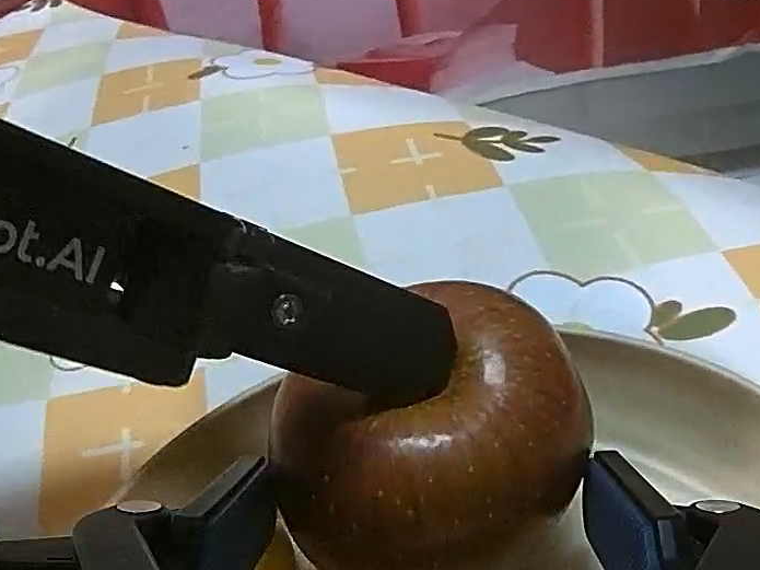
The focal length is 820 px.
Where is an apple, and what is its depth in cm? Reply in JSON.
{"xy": [428, 457], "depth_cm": 12.2}
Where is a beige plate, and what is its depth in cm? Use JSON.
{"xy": [741, 398], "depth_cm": 17.7}
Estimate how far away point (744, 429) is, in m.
0.175
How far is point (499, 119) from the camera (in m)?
0.337
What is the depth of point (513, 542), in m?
0.127
